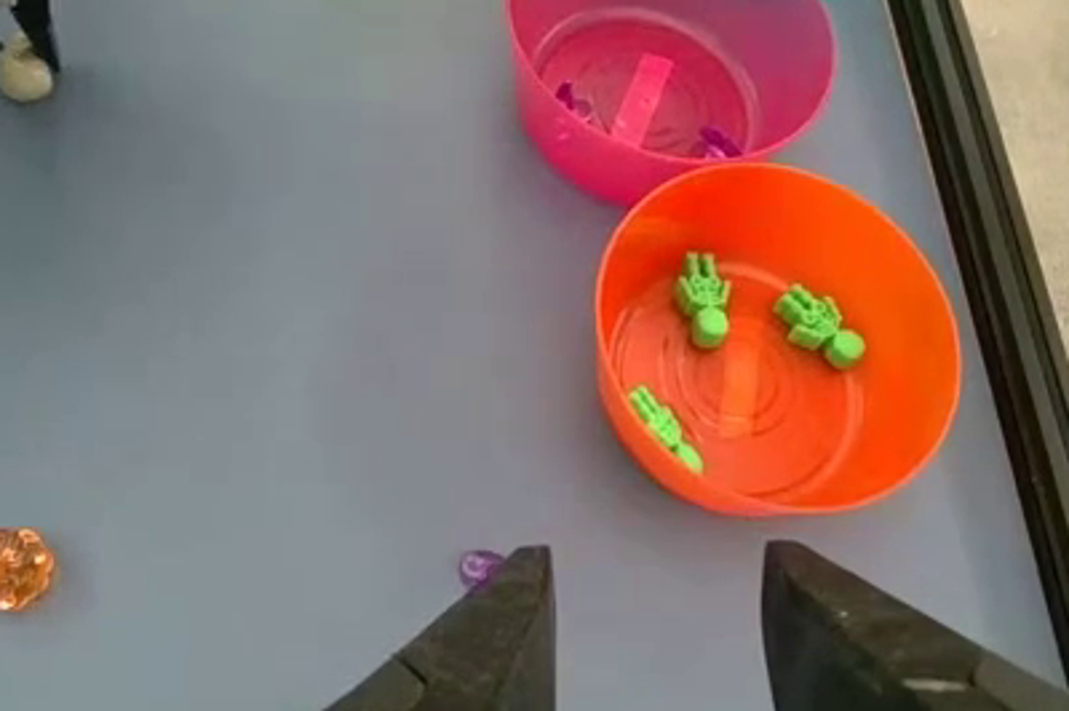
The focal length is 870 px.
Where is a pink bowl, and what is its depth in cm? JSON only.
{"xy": [672, 62], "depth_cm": 34.5}
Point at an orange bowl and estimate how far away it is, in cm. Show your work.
Pixel: (816, 437)
Edges: (597, 339), (958, 339)
Size in pixels = 958 - 597 = 361 px
Physical size ≈ 11.5 cm
Distance from the camera = focal length · physical size / size in pixels = 870 · 11.5 / 361 = 27.7 cm
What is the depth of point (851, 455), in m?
0.30
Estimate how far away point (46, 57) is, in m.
0.28
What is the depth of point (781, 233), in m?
0.30
